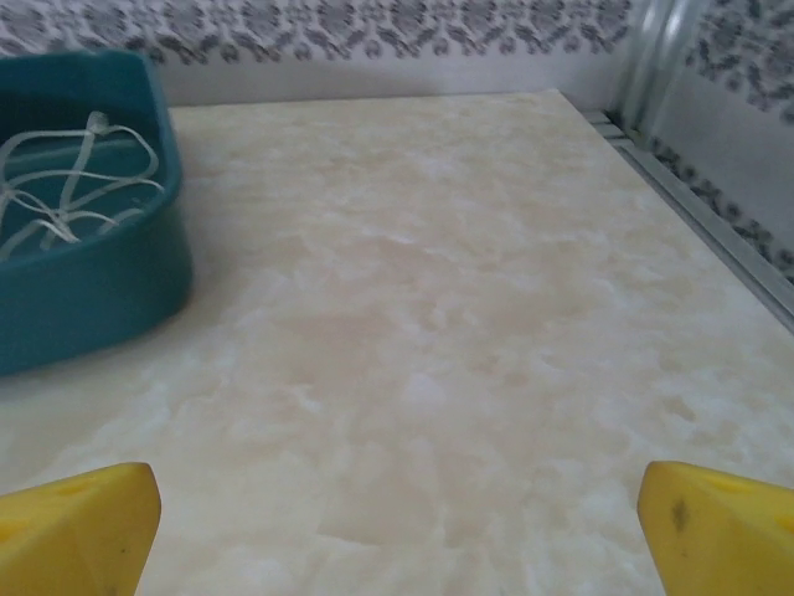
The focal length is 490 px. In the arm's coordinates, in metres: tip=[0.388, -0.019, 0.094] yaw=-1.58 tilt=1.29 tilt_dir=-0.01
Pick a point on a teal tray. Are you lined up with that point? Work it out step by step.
Teal tray: pixel (83, 297)
Where the gripper would land, going straight down: below the picture
Error right in the picture ≈ -0.124 m
Error up in the picture ≈ 0.099 m
Picture right, in the arm's axes = (cos(yaw), sin(yaw)) = (cos(-1.58), sin(-1.58)) = (-0.009, -1.000)
Picture up, in the arm's axes = (-sin(yaw), cos(yaw)) = (1.000, -0.009)
Move = error right × picture right + error up × picture up = -0.124 × (-0.009, -1.000) + 0.099 × (1.000, -0.009) = (0.100, 0.123) m
Target = tip + move = (0.388, -0.019) + (0.100, 0.123) = (0.488, 0.104) m
Length of the move = √(0.100² + 0.123²) = 0.159 m
Lined up (within 0.02 m)? 0.159 ≥ 0.02, so no
